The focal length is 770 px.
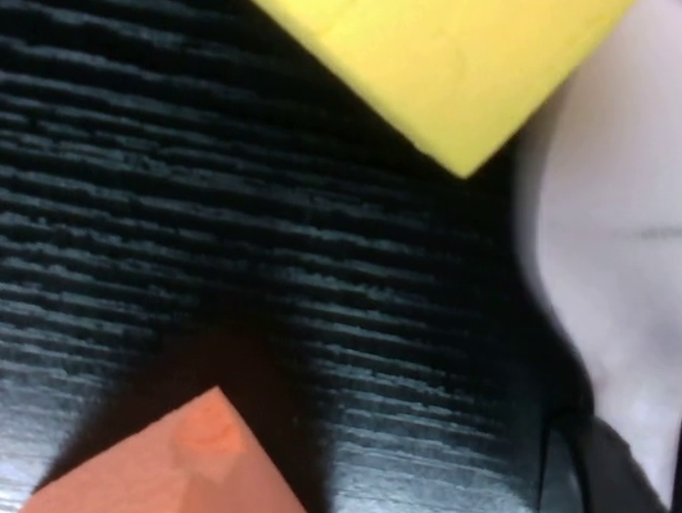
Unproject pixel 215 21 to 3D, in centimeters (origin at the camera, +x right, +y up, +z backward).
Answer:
(-1.6, 3.0, -10.2)

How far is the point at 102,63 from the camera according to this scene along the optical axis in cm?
10.3

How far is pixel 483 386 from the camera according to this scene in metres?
0.116

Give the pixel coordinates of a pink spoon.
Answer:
[635, 247]

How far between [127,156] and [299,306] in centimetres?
3.1

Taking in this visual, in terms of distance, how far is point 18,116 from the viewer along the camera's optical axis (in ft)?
0.341

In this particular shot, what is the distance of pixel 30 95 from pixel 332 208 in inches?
1.67

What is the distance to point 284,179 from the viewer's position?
0.351 feet

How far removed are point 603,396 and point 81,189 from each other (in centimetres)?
7.7

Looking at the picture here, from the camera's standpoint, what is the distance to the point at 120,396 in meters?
0.114

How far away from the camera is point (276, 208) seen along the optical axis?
10.8 cm

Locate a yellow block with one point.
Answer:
(448, 40)

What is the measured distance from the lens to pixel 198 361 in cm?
11.3

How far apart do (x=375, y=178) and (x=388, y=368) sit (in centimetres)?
2.9

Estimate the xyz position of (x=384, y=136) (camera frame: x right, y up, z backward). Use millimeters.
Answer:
(6, 16, -106)

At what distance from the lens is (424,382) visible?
115 mm
